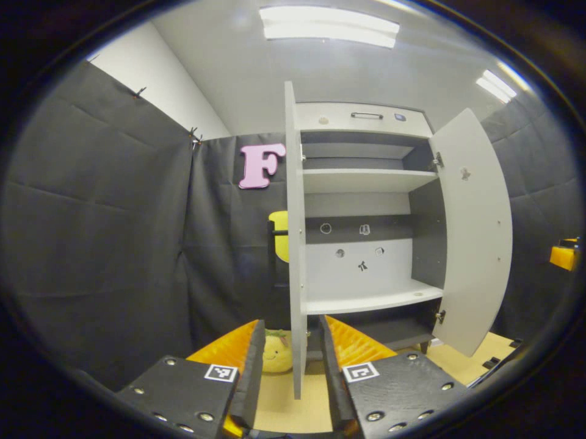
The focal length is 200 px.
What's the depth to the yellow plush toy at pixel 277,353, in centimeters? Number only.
55.4

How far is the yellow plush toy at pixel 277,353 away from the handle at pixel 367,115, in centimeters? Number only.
100.8

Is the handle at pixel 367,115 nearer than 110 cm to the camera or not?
yes

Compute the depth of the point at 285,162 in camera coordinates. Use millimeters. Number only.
1153

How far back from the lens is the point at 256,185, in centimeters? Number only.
114.9

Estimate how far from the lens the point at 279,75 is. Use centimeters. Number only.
163.2

